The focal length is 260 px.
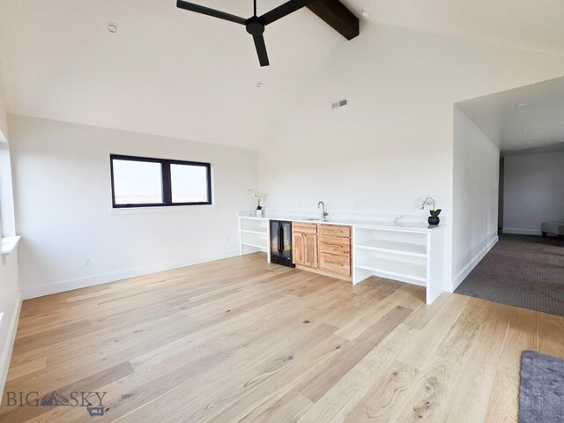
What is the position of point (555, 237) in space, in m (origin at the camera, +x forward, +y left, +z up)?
(7.21, -7.60, -0.72)

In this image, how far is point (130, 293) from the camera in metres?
3.53

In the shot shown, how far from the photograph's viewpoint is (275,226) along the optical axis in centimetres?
498

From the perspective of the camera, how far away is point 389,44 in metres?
3.66

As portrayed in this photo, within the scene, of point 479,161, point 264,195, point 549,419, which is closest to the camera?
point 549,419

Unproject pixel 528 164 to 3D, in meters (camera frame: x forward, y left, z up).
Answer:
(7.93, -7.53, 1.44)

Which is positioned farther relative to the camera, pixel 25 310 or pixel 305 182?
pixel 305 182

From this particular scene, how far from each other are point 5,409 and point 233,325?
1.58 m

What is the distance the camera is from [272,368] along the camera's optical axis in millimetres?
1939

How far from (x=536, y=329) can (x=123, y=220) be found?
17.4ft

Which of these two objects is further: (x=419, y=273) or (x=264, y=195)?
(x=264, y=195)

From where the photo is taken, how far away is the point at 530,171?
7867mm

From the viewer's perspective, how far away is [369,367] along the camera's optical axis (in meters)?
1.92

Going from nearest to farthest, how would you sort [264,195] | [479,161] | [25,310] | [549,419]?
[549,419] < [25,310] < [479,161] < [264,195]

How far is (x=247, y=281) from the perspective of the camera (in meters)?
3.94

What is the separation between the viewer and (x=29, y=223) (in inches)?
133

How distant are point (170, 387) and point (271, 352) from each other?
0.78 m

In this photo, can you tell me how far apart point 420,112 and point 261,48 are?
7.51 ft

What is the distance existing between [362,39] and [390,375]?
4306 millimetres

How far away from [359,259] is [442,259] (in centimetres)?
106

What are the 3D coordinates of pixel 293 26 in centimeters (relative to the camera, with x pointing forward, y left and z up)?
(354, -15, 252)

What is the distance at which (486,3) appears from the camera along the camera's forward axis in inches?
90.9

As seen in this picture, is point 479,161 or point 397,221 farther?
point 479,161
